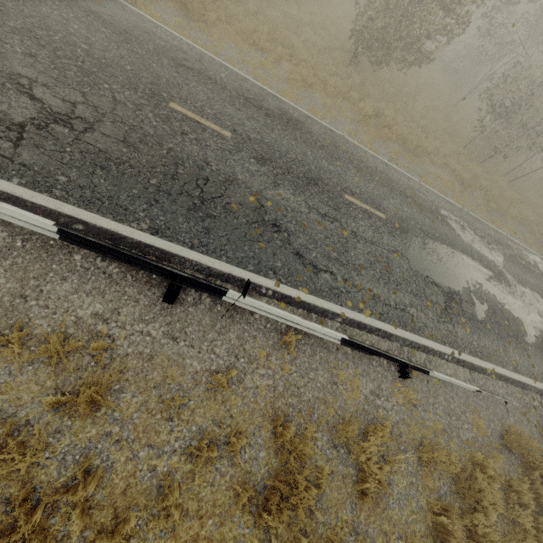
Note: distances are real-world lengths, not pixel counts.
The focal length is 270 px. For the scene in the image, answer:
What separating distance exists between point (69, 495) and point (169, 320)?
7.14ft

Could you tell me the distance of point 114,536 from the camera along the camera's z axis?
2904mm

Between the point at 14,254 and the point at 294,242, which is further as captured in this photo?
the point at 294,242

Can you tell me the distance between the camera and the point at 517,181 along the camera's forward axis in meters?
17.0

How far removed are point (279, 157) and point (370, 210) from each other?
306 cm

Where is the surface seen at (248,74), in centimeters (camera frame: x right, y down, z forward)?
(-79, -671, 923)

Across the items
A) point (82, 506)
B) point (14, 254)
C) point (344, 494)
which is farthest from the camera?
point (344, 494)

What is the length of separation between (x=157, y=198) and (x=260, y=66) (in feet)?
26.2

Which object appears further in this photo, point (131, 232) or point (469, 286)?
point (469, 286)

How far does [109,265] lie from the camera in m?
4.23

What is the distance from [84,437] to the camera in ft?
10.5

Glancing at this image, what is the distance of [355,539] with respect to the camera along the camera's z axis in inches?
158

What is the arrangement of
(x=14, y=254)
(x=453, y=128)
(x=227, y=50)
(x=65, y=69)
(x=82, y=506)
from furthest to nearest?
(x=453, y=128) > (x=227, y=50) > (x=65, y=69) > (x=14, y=254) > (x=82, y=506)

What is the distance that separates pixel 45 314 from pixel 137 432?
6.46ft

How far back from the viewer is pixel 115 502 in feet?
10.1

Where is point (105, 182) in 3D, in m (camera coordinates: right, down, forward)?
(-2.85, -1.52, 4.67)

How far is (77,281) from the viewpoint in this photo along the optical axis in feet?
13.0

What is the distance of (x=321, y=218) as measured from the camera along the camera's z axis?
6.78 m

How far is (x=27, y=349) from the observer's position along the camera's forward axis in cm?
335

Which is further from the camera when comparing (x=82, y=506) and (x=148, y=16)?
(x=148, y=16)

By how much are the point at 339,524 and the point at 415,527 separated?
152 centimetres

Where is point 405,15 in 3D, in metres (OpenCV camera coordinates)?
(6.31, -12.09, 12.83)
